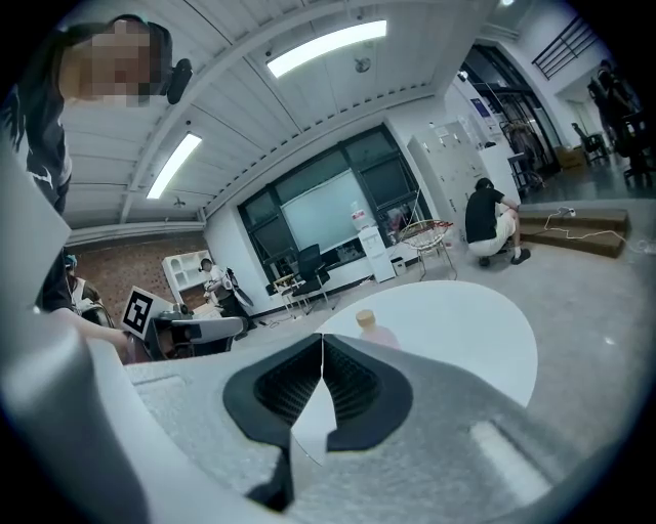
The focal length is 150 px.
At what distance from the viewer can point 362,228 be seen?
226.5 cm

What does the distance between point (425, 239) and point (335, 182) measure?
6.215 feet

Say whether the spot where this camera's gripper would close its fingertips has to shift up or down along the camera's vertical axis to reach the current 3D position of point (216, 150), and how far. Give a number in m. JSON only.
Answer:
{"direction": "up", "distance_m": 1.680}

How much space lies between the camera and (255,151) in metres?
2.26

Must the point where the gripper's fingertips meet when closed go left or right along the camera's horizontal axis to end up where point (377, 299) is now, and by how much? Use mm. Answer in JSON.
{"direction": "right", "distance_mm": 177}

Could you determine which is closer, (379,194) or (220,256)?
(379,194)

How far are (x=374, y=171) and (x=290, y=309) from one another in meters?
3.07

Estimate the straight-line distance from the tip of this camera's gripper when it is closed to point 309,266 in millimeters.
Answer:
2401

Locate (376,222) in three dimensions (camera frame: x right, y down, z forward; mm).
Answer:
(922, -656, 2704)

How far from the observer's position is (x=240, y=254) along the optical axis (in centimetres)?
314.4

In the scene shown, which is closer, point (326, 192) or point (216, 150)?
point (216, 150)

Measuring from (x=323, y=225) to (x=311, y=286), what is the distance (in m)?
1.30

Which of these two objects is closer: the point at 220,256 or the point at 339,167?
the point at 339,167

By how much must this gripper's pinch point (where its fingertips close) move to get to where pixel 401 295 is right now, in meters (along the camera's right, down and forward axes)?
(0.232, 0.057, 0.325)

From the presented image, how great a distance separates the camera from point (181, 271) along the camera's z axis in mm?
2276

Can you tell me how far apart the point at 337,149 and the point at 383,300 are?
3.12 metres

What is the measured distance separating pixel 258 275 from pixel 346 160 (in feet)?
9.62

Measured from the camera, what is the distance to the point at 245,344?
6.907ft

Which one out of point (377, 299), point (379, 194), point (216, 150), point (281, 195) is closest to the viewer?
point (377, 299)

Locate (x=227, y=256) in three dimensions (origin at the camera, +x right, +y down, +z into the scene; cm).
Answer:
(-227.6, -5.1, 322.7)

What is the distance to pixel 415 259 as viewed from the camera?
238.3 cm

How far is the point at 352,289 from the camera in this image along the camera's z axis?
2.60 meters

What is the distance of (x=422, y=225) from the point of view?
2.51 metres

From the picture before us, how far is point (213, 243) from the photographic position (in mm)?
3244

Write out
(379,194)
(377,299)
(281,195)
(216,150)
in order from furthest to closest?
(281,195) > (379,194) > (216,150) > (377,299)

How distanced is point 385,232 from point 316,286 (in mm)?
1611

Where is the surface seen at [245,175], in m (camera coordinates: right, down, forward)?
(-1.602, -1.660, 2.678)
